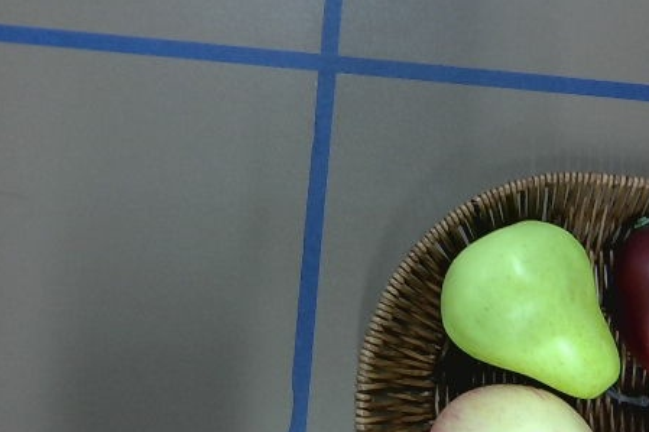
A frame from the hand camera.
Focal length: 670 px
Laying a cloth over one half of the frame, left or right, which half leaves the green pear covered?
right
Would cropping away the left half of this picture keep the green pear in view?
yes
